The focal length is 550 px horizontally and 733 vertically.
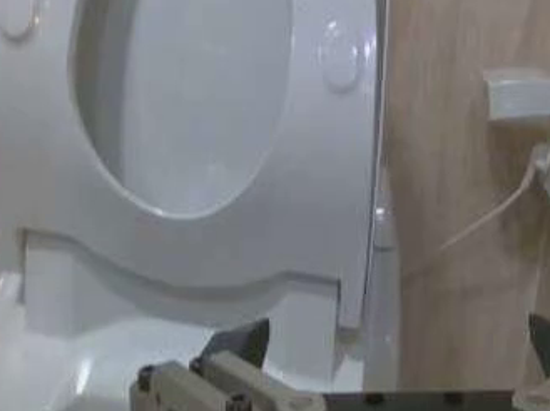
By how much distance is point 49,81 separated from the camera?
1.802 feet

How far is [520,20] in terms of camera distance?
2.602ft

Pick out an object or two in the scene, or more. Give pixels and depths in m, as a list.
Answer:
- raised lid [184, 42]: 0.590 m

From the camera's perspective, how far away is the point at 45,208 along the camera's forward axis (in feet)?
1.926

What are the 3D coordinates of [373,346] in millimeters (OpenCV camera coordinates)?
(112, 119, 601)

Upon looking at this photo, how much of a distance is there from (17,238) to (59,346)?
9.7 cm

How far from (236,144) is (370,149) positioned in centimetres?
15.8

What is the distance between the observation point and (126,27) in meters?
0.592

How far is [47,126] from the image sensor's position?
0.555 m

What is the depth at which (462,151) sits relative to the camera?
85.3 centimetres

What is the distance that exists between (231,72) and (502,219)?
51.4 centimetres

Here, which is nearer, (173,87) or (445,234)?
(173,87)

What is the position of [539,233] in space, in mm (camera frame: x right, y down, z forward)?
(442, 36, 844)

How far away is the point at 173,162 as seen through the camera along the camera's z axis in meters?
0.596

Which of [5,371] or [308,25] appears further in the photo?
[5,371]

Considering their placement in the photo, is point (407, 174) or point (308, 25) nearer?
point (308, 25)

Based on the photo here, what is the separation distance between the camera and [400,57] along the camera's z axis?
33.06 inches

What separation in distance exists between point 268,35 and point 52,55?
20.1 cm
